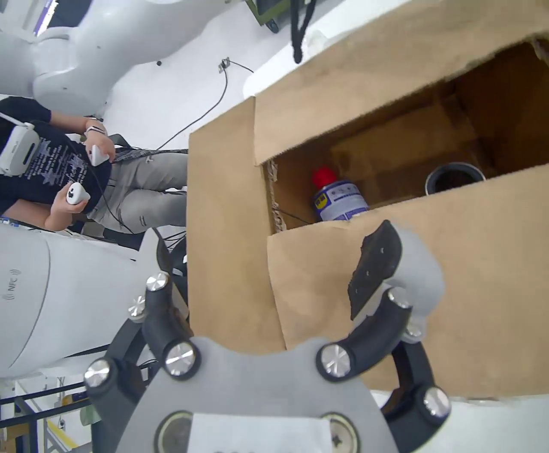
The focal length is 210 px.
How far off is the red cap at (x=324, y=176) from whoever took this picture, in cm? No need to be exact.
29 cm
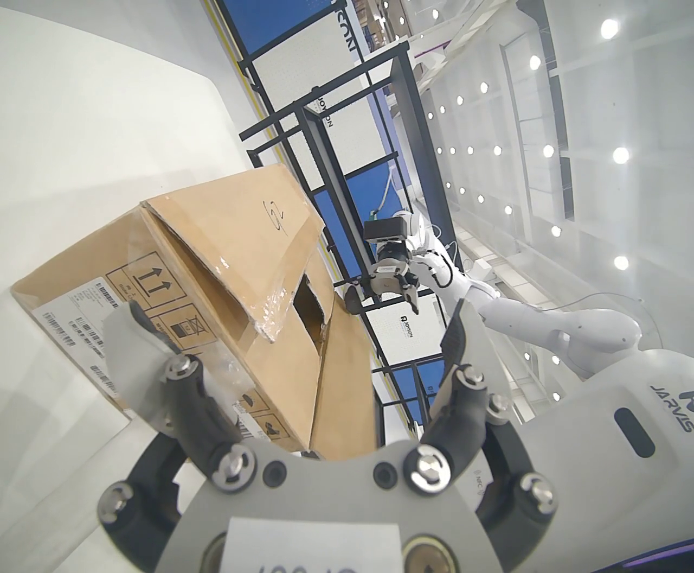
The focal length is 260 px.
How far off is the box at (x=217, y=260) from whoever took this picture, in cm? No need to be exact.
17 cm
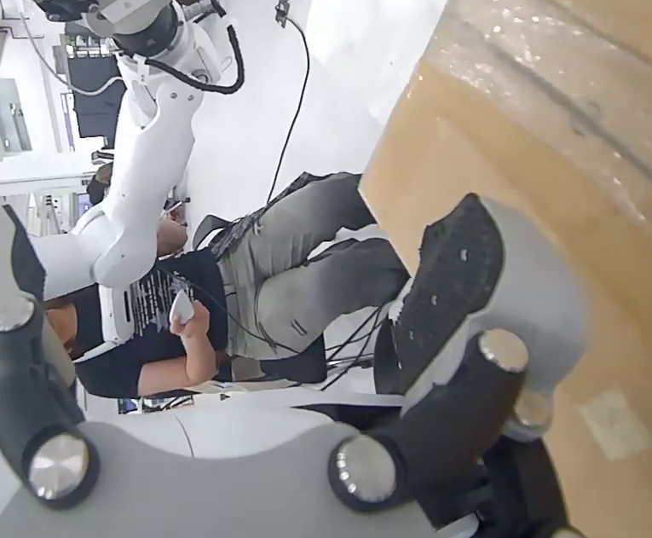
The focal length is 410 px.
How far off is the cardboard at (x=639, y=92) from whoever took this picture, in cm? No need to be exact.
12 cm
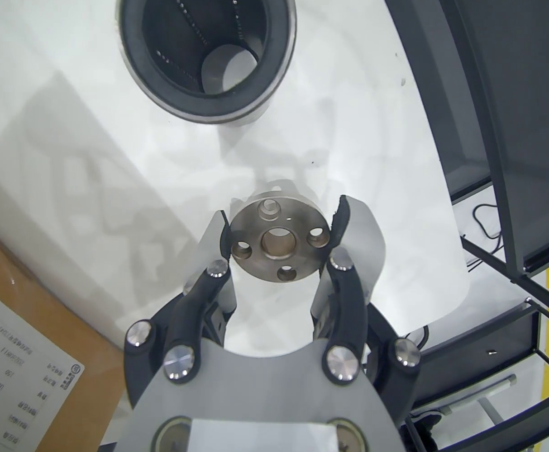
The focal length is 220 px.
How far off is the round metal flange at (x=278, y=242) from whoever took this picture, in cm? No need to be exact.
12 cm
